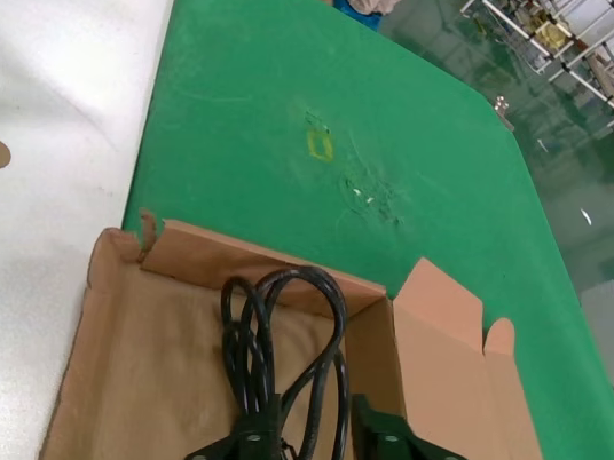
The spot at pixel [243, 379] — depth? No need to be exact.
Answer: about 28 centimetres
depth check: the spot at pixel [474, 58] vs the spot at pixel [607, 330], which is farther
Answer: the spot at pixel [474, 58]
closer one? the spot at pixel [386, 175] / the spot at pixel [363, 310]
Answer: the spot at pixel [363, 310]
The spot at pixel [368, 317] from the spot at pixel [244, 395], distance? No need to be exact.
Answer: about 12 centimetres
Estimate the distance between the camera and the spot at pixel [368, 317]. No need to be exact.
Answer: about 35 centimetres
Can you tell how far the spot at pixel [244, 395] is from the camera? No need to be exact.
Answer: about 28 centimetres
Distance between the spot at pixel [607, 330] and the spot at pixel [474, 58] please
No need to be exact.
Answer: about 240 centimetres
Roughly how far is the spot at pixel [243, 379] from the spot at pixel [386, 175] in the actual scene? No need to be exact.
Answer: about 32 centimetres
